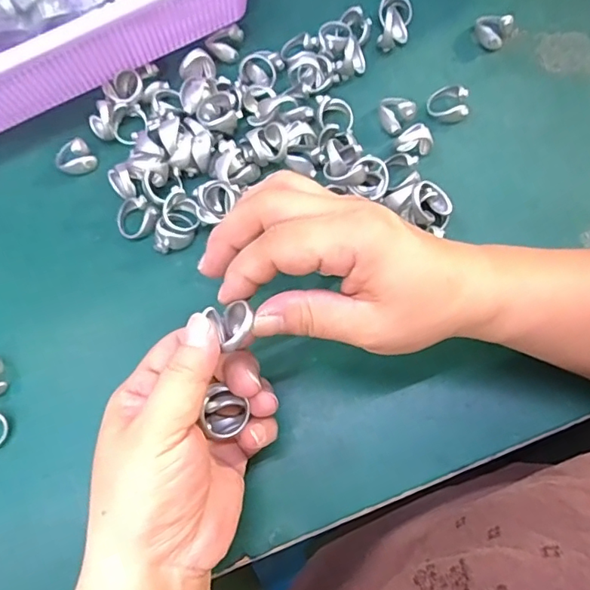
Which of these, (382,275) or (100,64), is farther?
(100,64)

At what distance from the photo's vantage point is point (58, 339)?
31.8 cm

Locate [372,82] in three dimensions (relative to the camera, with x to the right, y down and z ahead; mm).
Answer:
(54, -147, 362)

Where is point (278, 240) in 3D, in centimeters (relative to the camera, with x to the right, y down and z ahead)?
(-0.7, -2.3, 21.7)

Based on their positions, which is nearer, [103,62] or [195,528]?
[195,528]

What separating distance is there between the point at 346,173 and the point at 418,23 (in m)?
0.142

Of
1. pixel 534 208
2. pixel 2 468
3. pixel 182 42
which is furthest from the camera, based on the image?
pixel 182 42

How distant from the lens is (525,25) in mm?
371

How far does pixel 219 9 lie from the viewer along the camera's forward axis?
357 millimetres

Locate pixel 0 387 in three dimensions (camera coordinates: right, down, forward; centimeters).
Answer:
(-17.3, 5.5, 30.6)

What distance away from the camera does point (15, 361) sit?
0.315 meters

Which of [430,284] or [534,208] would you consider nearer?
[430,284]

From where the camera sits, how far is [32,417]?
0.303 metres

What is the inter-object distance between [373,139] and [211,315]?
0.606ft

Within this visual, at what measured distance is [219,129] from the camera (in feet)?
1.126

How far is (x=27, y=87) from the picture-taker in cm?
34.3

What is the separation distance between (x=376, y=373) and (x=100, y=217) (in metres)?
0.205

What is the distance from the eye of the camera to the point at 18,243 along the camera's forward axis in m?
0.342

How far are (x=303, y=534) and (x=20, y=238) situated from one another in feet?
0.845

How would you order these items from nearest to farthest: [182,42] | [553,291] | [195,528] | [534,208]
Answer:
[195,528]
[553,291]
[534,208]
[182,42]

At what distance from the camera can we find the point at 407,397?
29.4 centimetres

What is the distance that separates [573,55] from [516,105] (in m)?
0.057

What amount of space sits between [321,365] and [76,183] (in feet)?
0.671
